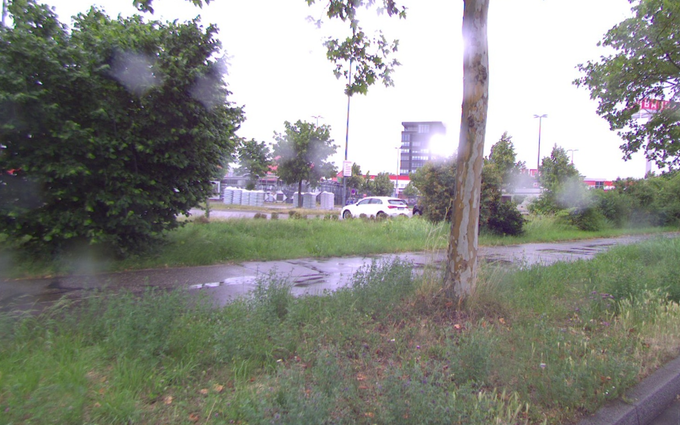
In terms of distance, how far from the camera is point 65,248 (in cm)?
964

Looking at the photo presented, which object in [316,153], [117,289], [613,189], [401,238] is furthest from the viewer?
[316,153]

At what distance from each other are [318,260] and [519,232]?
1045 centimetres

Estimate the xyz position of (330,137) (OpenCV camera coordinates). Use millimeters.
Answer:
(-703, -5979, 37757)

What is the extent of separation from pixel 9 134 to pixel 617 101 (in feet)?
52.1

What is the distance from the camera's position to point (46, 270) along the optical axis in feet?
25.7

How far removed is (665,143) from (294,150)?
25767 millimetres

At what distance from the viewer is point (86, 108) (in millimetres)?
8960

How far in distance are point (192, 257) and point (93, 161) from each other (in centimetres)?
248

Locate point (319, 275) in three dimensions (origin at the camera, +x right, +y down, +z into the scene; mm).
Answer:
(-367, 1106, 8439)

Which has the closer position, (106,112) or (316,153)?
(106,112)

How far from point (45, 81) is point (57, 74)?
0.43m

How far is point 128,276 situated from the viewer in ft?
25.8

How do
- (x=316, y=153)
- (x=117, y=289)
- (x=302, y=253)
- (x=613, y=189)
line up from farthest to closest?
(x=316, y=153)
(x=613, y=189)
(x=302, y=253)
(x=117, y=289)

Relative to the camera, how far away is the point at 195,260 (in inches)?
372

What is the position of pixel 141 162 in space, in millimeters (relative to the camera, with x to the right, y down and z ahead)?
(-3719, -912, 8821)

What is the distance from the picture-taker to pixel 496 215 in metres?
17.8

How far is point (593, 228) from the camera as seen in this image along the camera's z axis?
22.3 m

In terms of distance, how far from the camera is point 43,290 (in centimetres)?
679

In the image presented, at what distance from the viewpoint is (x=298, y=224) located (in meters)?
16.0

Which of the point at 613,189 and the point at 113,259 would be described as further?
the point at 613,189

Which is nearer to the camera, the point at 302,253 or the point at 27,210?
the point at 27,210

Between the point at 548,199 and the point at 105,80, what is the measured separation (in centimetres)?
2241
